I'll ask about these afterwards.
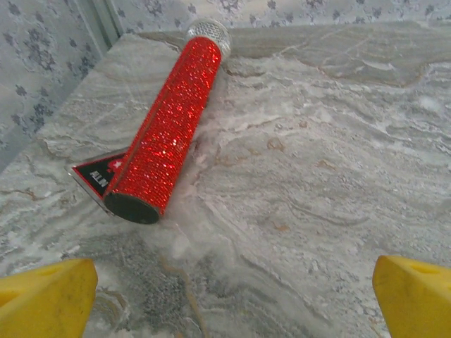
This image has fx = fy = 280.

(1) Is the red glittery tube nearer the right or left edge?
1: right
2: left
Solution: 2: left
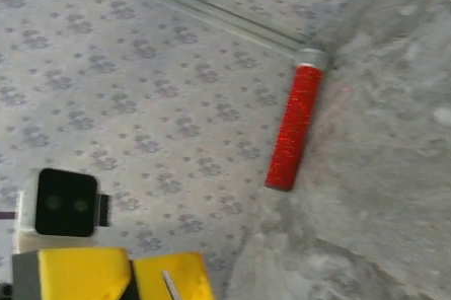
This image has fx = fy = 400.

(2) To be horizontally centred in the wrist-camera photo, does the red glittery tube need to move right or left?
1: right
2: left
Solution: 2: left
